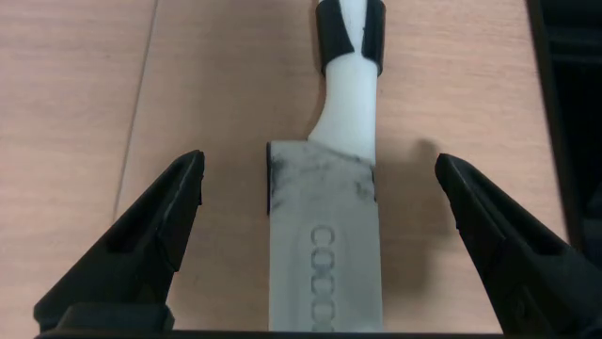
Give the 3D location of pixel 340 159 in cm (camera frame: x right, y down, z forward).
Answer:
(1.6, -0.3, 12.2)

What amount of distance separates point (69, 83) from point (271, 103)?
110mm

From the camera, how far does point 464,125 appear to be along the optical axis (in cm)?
16.0

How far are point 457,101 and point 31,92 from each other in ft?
0.740

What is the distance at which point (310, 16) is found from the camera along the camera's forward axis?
6.84 inches

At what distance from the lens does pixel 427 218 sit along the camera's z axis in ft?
0.496

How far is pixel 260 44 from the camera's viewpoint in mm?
169

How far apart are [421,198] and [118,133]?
15.8 centimetres

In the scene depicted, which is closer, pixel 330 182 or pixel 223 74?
pixel 330 182

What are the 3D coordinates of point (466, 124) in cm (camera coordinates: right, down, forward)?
(8.7, -2.3, 16.0)

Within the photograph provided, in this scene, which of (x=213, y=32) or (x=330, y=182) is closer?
(x=330, y=182)

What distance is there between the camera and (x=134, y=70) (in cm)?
16.7

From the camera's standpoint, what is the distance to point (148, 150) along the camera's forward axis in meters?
0.156

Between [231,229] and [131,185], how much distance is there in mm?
55

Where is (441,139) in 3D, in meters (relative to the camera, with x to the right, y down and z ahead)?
(0.074, -0.015, 0.160)

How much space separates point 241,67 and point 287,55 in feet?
0.085

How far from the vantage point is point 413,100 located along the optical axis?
164 mm

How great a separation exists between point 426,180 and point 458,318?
6.7cm

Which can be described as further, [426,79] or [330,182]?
[426,79]

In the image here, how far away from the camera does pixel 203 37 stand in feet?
0.556

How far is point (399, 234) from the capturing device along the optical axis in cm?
14.9
